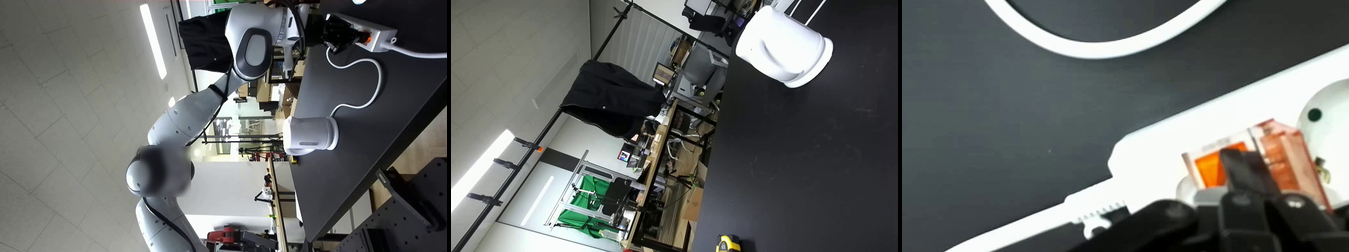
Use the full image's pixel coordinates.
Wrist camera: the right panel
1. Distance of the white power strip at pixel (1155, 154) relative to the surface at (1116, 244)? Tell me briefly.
That's roughly 3.0 in.
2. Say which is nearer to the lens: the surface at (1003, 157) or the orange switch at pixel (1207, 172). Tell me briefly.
That's the orange switch at pixel (1207, 172).
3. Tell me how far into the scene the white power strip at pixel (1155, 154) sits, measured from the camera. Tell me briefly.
I'd say 7.1 in.
